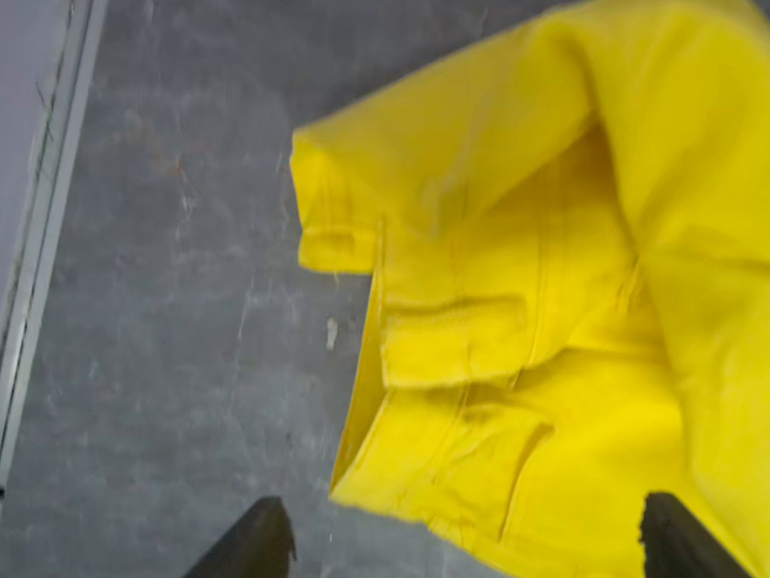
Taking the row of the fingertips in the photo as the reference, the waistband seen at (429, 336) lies above it.
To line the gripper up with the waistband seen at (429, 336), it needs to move 8 millimetres left.
